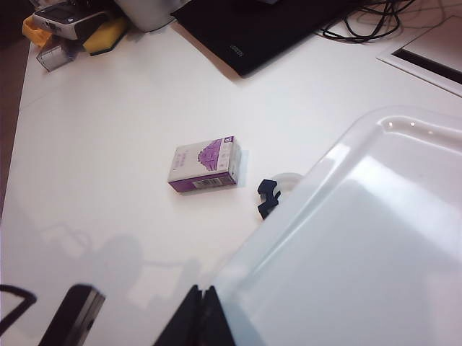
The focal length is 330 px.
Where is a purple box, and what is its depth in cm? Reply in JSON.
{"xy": [203, 165], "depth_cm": 35.1}
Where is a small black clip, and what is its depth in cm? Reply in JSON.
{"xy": [267, 187], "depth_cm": 31.4}
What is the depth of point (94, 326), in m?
0.306
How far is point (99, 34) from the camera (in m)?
0.780
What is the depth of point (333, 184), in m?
0.291
